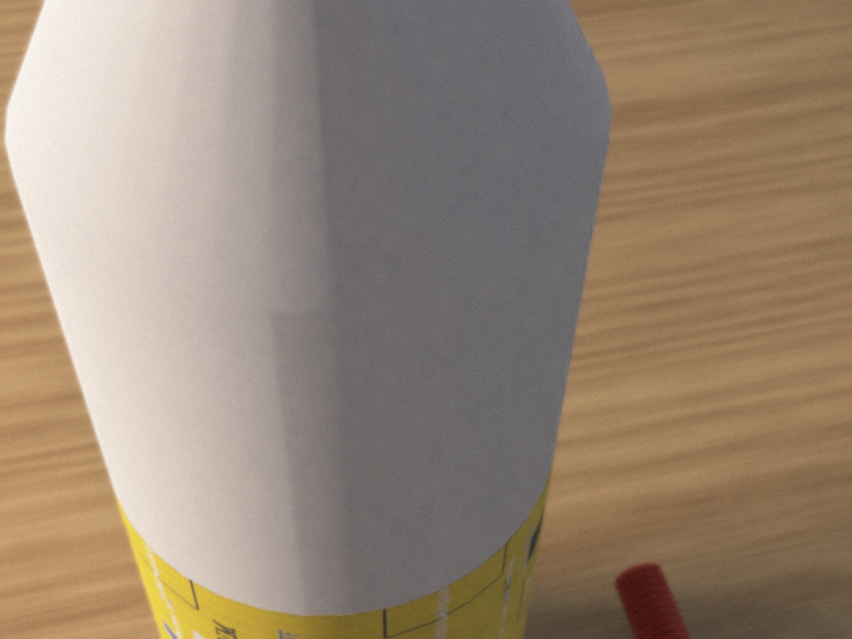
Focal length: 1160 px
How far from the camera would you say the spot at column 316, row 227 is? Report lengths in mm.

About 138 millimetres.

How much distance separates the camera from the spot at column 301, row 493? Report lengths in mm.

It's about 172 millimetres away.

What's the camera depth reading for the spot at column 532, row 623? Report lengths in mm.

About 368 millimetres.

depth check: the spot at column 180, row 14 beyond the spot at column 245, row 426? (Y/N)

N

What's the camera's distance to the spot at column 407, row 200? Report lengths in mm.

That's 140 millimetres.

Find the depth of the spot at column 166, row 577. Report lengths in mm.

That's 211 millimetres.

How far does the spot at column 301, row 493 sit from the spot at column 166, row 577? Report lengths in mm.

It's about 53 millimetres.

